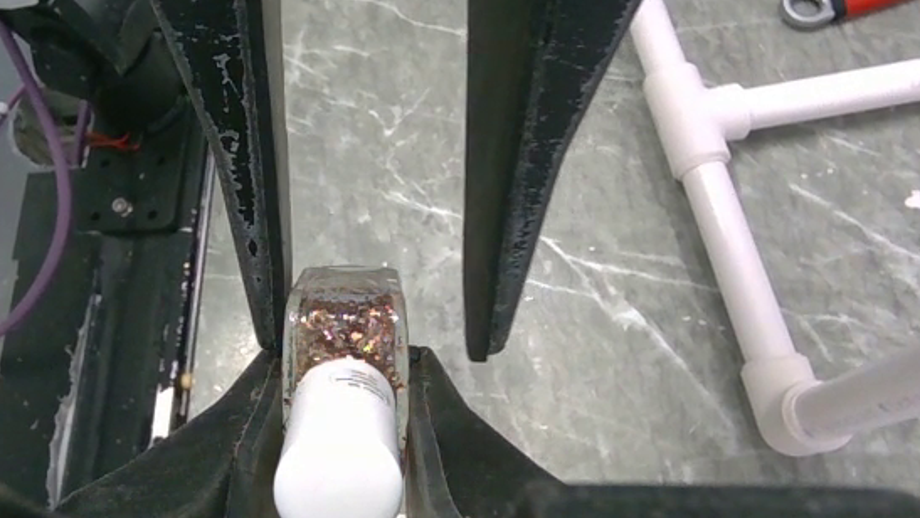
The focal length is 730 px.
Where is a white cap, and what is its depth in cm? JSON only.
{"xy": [338, 486], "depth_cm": 8.7}
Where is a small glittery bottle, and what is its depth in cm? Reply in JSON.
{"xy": [343, 362], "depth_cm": 11.4}
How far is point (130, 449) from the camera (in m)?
0.434
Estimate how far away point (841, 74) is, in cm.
43.3
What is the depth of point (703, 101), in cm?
42.9
